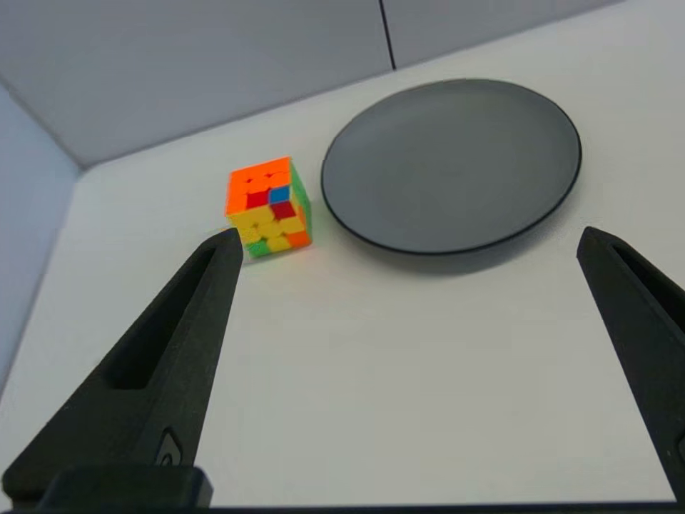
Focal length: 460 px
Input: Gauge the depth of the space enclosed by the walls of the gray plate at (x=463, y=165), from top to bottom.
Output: roughly 1.4 cm
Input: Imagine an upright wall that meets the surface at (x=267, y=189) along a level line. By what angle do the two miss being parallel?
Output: roughly 89 degrees
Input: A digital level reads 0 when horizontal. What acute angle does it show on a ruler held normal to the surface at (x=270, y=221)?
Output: roughly 0 degrees
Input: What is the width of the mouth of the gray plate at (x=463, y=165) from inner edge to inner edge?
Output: roughly 20.4 cm
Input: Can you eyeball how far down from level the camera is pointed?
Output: roughly 48 degrees
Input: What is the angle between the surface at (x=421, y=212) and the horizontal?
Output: roughly 3 degrees
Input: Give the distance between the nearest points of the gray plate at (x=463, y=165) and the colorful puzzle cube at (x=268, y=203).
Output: roughly 1.4 cm
